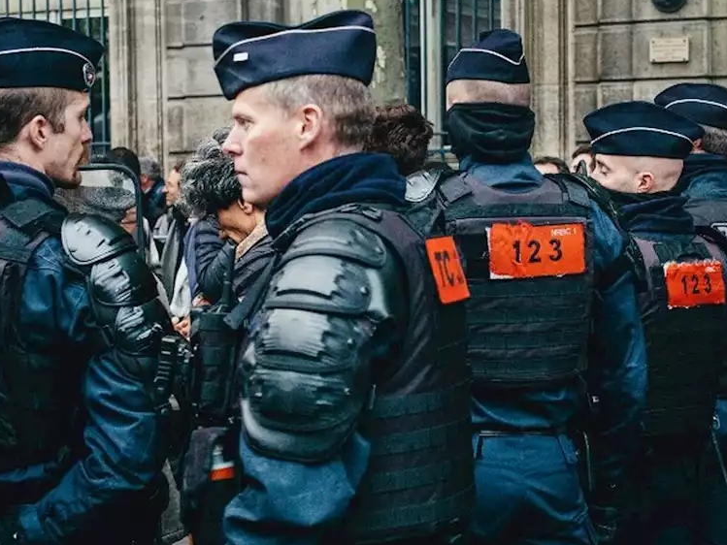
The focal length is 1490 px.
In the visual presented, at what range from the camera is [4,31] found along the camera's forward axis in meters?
3.52

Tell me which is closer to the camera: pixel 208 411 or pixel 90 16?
pixel 208 411

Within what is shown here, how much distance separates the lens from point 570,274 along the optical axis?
14.0ft

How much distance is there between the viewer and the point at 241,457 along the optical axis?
8.66 ft

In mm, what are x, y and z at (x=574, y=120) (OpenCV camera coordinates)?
(1659, -1197, 11660)

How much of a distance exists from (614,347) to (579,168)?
159 inches

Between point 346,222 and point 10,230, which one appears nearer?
point 346,222

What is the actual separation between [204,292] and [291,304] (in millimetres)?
2187

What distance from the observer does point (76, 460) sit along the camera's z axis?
11.3 ft

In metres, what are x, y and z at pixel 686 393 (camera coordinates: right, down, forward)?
(1.11, 0.41, 5.06)

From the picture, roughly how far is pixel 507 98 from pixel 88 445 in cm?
189

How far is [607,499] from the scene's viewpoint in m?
4.56

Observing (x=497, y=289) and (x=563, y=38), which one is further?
(x=563, y=38)

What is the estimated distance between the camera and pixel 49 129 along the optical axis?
11.6 ft

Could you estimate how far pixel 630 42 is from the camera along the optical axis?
37.2 feet

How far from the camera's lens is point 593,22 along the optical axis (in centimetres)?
1150

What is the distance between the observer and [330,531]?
269 cm

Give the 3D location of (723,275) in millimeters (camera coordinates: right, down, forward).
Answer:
(1268, 12, 5202)

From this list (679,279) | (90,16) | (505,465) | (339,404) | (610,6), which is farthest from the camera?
(90,16)

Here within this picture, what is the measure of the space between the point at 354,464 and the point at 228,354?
38 cm

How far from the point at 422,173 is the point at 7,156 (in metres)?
1.46

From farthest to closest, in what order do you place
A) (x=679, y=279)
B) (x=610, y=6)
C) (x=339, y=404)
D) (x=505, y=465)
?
(x=610, y=6), (x=679, y=279), (x=505, y=465), (x=339, y=404)

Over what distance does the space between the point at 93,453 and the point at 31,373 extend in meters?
0.23
